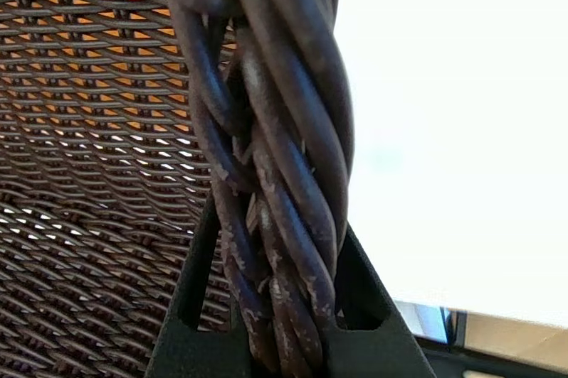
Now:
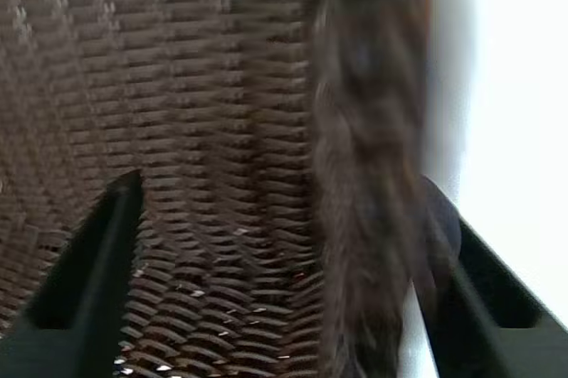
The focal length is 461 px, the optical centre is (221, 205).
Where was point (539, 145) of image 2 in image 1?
[403, 45]
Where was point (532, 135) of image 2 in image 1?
[398, 39]
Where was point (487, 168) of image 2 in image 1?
[376, 64]
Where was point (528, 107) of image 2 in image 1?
[392, 22]
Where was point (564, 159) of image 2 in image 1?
[418, 52]
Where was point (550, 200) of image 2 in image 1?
[416, 81]
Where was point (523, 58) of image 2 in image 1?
out of view
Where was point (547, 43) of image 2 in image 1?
out of view
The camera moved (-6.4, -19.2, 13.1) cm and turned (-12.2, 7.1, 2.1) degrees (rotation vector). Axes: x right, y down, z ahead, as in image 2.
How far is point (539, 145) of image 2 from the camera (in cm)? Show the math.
In image 1: (403, 45)
Lens distortion: small
With the camera's turn undone = (403, 45) rotated by (12.2, -7.1, -2.1) degrees = (347, -72)
Parallax in y = -72 - 145 = -217 px
Pixels from centre = -72 - 205 = -277 px
Depth = (focal length × move down - pixels from centre × move ahead) / parallax = (461 × (-19.2) - (-277) × 13.1) / (-217) = (-8851.2 - (-3628.7)) / (-217) = -5222.5 / (-217) = 24.1 cm
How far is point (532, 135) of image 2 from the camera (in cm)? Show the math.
In image 1: (398, 39)
Lens distortion: small
With the camera's turn undone = (398, 39) rotated by (12.2, -7.1, -2.1) degrees = (342, -79)
Parallax in y = -79 - 135 = -214 px
Pixels from centre = -79 - 205 = -284 px
Depth = (focal length × move down - pixels from centre × move ahead) / parallax = (461 × (-19.2) - (-284) × 13.1) / (-214) = (-8851.2 - (-3720.4)) / (-214) = -5130.8 / (-214) = 24.0 cm
